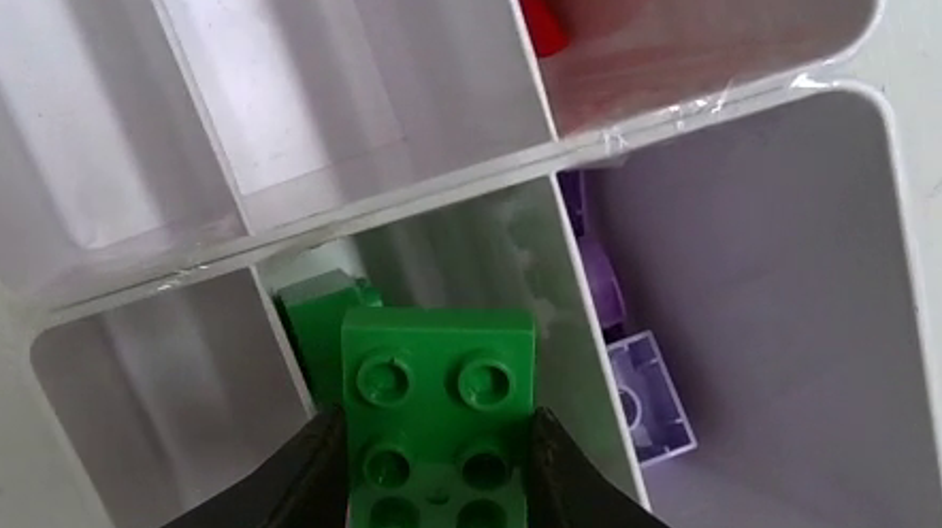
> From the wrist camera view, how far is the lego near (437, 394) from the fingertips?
Estimated at 1.4 centimetres.
